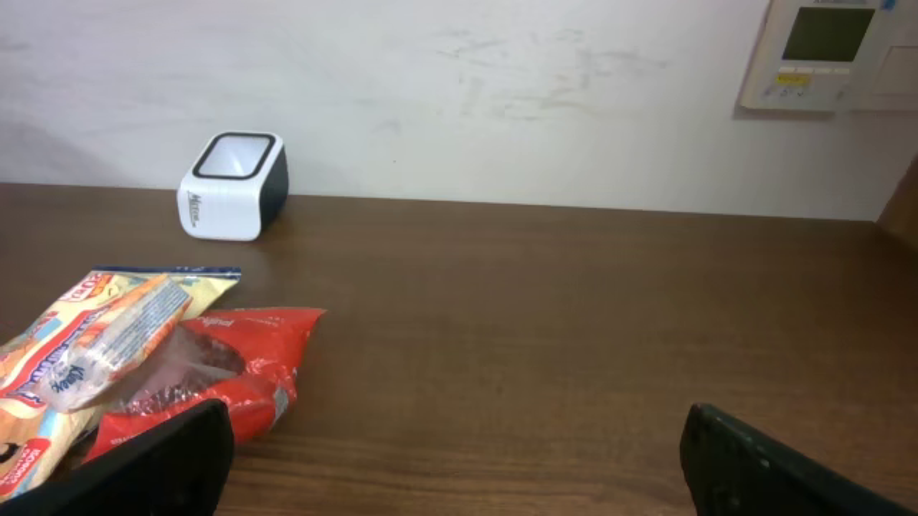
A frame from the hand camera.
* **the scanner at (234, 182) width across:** 119 mm
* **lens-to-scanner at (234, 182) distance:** 491 mm
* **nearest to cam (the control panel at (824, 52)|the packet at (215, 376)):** the packet
